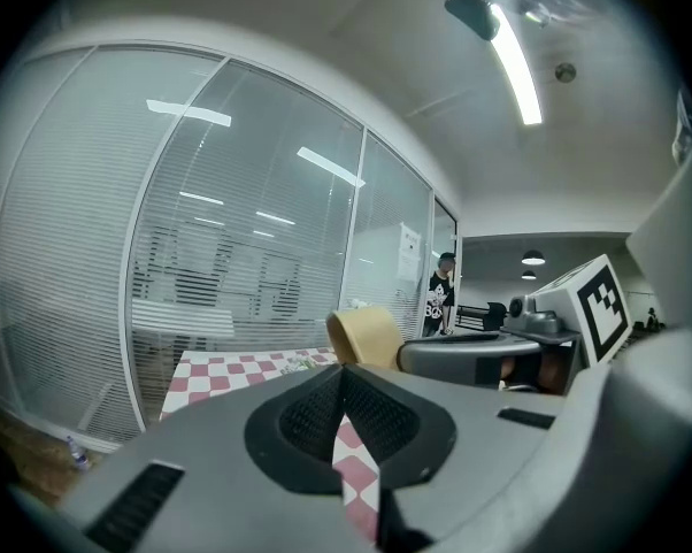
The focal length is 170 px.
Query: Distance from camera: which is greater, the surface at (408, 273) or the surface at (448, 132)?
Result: surface at (448, 132)
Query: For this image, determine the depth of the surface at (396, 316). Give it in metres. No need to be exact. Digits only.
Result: 1.4
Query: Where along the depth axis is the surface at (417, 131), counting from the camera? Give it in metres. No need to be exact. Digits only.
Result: 1.6
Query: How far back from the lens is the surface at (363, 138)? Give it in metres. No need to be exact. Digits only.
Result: 1.1
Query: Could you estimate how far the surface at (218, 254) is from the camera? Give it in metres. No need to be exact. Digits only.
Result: 0.6
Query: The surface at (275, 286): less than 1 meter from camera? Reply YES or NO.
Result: YES
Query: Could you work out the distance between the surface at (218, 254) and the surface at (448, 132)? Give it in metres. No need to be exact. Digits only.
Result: 2.9
